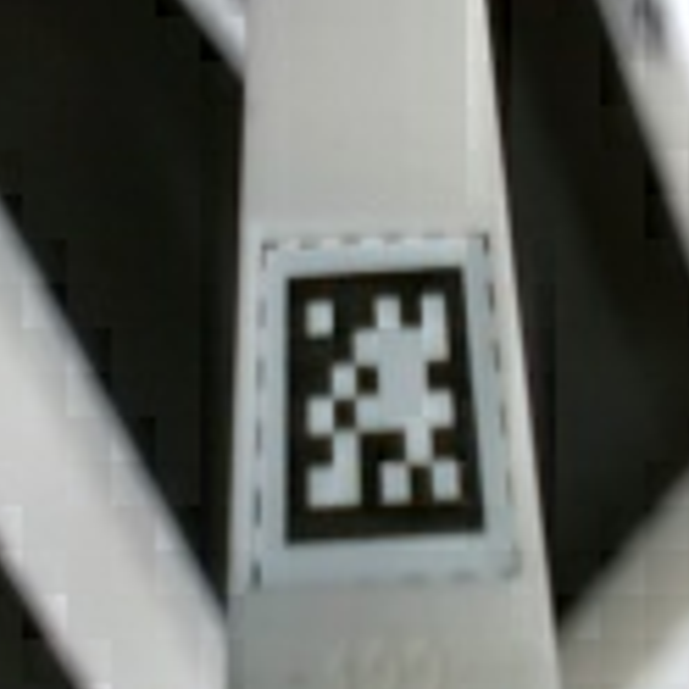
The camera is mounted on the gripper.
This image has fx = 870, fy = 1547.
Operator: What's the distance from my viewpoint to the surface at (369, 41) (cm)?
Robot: 10.2
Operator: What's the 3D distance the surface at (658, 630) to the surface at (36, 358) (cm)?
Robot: 15.7
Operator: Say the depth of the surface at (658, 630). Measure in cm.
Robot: 22.4
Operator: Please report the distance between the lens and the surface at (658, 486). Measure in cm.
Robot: 24.4
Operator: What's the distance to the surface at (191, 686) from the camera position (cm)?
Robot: 20.8
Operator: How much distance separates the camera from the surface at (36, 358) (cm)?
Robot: 19.6
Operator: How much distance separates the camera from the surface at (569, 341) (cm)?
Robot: 23.4
